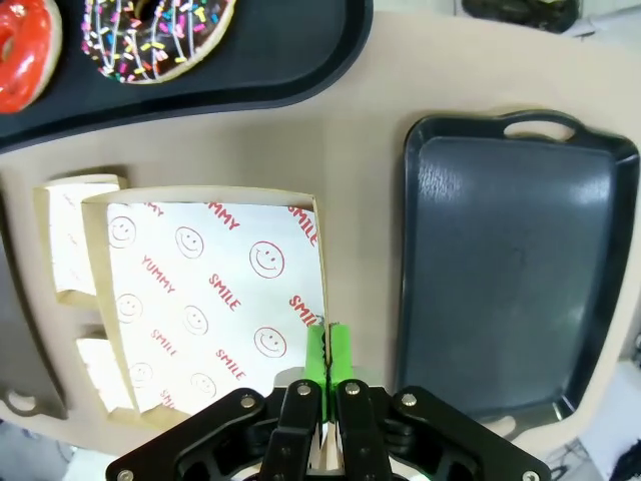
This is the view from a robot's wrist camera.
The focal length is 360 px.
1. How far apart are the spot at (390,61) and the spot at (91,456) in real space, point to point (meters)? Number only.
0.925
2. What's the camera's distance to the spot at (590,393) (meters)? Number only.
0.422
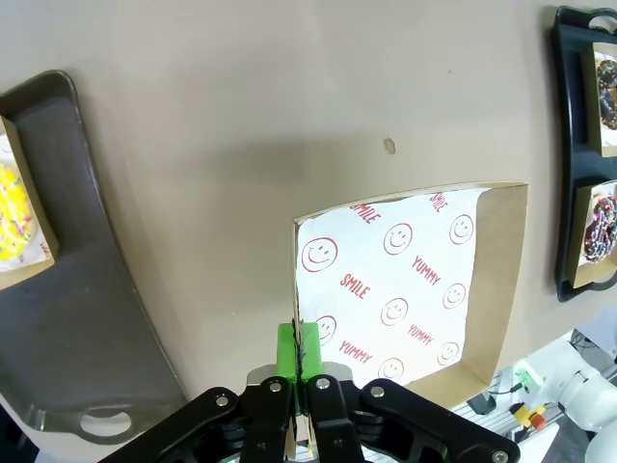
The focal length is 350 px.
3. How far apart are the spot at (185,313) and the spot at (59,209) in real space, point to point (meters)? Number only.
0.161
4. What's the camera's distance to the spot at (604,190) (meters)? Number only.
0.327
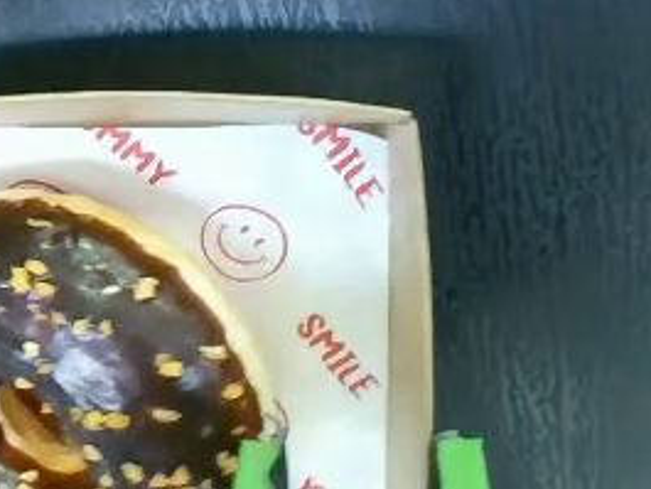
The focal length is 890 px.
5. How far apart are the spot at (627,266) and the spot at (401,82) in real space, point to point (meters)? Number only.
0.060
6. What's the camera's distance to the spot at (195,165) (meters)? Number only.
0.152
